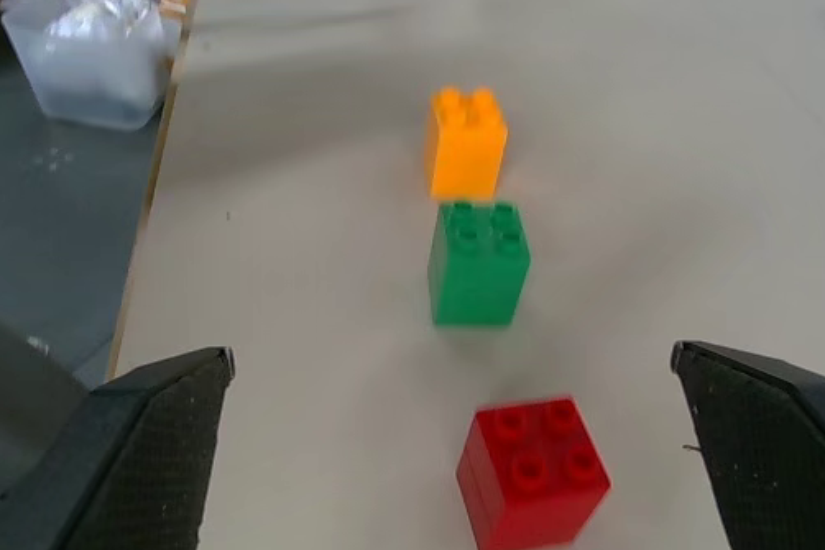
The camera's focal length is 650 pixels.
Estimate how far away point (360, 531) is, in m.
0.20
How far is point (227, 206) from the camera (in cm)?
28.9
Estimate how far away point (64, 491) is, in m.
0.06
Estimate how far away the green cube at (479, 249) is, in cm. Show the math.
Real span: about 4.6 cm
Edge pixels: (479, 204), (479, 324)
Apparent span = 324 - 204 = 120 px
Depth = focal length * real span / apparent span = 650 * 4.6 / 120 = 24.9 cm
